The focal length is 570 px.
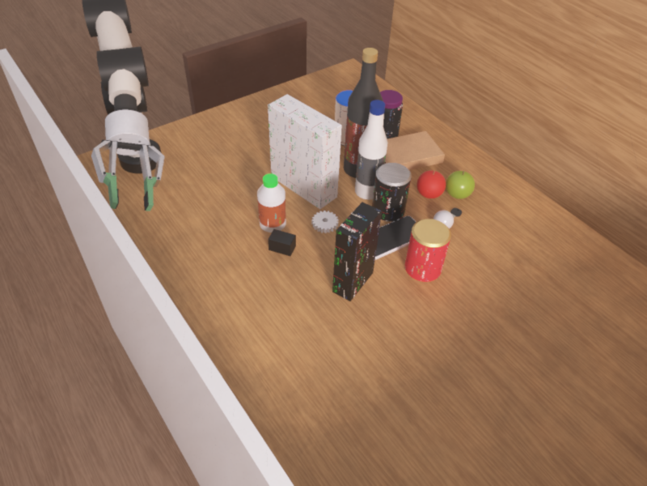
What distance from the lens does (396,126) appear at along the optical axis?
1394 mm

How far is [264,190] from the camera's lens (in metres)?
1.148

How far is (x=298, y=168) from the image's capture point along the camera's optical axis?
123.9 cm

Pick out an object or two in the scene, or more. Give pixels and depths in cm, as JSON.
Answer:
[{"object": "can", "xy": [427, 249], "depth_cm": 106.2}, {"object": "box", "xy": [414, 151], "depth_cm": 137.5}]

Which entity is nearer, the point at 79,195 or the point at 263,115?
the point at 79,195

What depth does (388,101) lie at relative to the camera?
1.345m

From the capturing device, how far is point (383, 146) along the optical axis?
3.921 feet

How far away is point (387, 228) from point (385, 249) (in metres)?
0.059

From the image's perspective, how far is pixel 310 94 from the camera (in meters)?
1.575

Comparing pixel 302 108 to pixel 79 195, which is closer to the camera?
pixel 79 195

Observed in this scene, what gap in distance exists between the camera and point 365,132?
1.186m

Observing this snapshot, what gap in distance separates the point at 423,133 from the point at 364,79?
0.304m

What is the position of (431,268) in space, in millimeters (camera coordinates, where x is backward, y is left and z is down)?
(-1099, -207, 49)

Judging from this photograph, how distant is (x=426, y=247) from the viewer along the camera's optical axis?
1.058 metres

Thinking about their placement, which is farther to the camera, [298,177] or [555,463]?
[298,177]

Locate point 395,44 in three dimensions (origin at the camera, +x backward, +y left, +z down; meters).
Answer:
(-1.759, -0.222, -0.608)

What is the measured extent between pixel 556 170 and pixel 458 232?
16.12 inches

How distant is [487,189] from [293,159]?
458mm
